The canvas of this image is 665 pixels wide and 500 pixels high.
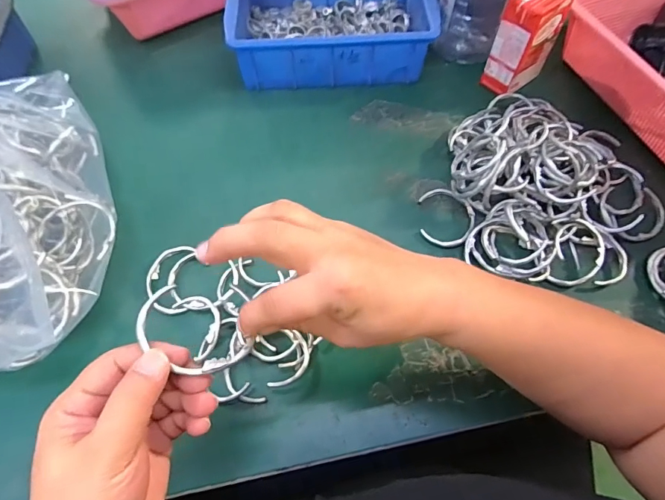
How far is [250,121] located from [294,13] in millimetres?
183

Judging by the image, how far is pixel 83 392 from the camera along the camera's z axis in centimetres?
21.6

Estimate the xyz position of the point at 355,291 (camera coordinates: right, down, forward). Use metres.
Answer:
(0.012, 0.021, 0.214)

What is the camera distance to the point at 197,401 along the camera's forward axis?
0.23m

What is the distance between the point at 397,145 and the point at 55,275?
357 mm

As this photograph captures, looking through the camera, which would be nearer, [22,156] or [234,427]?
[234,427]

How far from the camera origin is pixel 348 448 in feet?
1.07

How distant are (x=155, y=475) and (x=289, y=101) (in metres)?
0.41

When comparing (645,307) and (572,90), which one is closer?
(645,307)

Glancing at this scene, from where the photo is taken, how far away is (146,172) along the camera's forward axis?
451mm

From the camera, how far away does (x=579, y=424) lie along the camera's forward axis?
10.95 inches

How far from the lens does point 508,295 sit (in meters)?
0.26

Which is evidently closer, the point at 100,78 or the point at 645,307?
the point at 645,307

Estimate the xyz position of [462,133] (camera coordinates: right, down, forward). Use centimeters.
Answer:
(14.1, -12.8, 45.3)

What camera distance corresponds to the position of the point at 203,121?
0.49 metres

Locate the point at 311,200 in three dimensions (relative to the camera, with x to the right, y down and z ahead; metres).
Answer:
(-0.022, -0.053, 0.436)

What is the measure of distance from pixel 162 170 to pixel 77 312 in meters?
0.19

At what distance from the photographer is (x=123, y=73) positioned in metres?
0.52

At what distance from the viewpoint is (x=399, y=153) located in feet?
1.52

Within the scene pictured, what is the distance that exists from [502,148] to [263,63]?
284mm

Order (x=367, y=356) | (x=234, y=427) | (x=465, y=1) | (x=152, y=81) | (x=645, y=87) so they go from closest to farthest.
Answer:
(x=234, y=427) → (x=367, y=356) → (x=645, y=87) → (x=465, y=1) → (x=152, y=81)

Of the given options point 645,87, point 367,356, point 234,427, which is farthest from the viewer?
point 645,87

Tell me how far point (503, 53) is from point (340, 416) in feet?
1.37
